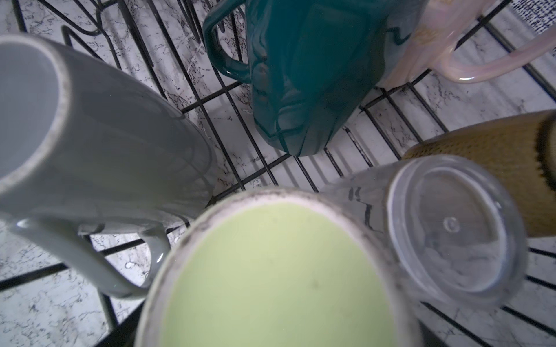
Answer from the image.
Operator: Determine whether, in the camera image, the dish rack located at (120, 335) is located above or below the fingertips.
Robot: below
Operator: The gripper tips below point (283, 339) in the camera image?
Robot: no
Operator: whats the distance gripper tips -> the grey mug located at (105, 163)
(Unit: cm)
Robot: 8.4 cm
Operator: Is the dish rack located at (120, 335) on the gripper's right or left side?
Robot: left
